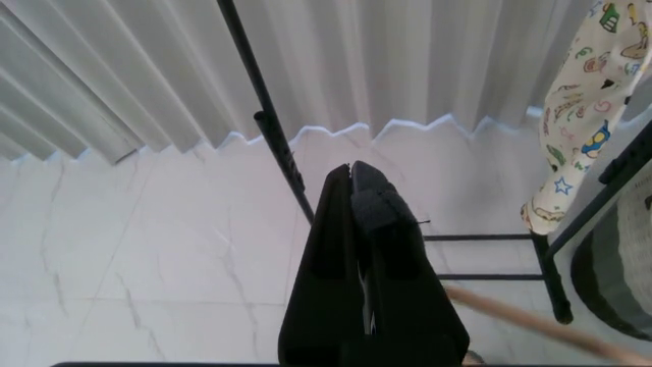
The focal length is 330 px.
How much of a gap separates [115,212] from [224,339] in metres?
0.849

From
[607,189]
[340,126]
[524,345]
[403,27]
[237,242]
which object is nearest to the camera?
[607,189]

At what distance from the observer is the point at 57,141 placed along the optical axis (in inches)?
65.90

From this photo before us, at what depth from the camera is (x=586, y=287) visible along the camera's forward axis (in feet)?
3.081

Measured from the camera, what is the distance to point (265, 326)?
3.701 feet

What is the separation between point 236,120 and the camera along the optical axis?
1518mm

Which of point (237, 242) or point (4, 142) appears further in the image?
point (4, 142)

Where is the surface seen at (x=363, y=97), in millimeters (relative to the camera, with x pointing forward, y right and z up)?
(1362, 161, 365)

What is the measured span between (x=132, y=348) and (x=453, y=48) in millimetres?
1558

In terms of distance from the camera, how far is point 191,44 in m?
1.201

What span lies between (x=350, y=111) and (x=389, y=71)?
261mm

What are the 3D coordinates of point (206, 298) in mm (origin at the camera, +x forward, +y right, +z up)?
(1220, -438, -417)

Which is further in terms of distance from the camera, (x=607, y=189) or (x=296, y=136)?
(x=296, y=136)

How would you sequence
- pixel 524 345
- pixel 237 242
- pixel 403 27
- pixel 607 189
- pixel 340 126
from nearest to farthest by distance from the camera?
pixel 607 189, pixel 524 345, pixel 403 27, pixel 237 242, pixel 340 126

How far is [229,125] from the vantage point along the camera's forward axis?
159.4 cm

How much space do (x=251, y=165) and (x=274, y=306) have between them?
0.659m

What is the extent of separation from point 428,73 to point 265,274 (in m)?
0.970

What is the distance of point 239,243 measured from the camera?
1.326 meters

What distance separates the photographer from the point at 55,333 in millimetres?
1233

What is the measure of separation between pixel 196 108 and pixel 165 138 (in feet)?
0.975

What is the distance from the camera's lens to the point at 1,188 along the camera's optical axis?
1748 millimetres

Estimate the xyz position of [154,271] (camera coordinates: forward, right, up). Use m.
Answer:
(1.319, -0.684, -0.346)

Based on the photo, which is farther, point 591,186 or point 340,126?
point 340,126
